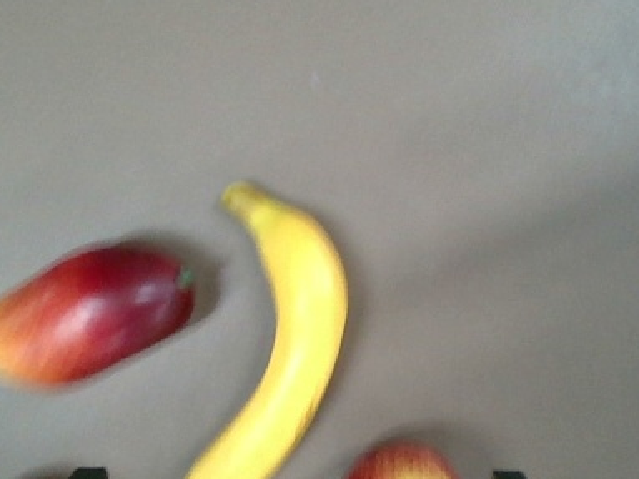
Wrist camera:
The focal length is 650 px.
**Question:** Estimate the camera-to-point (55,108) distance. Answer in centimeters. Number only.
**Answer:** 37.5

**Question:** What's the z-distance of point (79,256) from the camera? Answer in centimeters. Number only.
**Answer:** 33.2

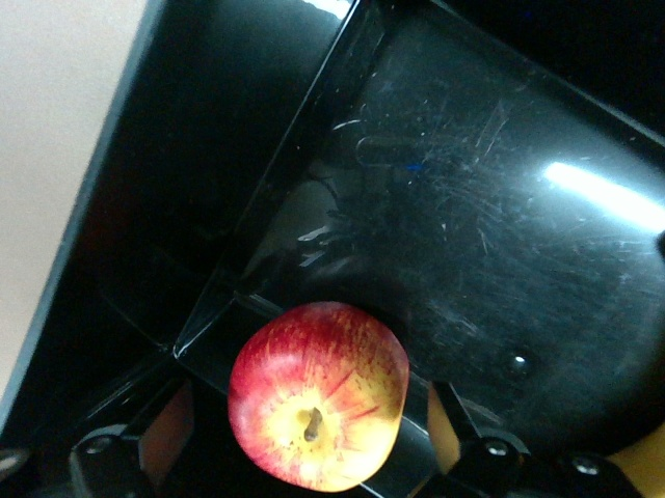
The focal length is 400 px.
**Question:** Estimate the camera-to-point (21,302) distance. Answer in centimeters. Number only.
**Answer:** 24.7

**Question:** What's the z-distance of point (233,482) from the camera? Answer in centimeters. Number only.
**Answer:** 19.2

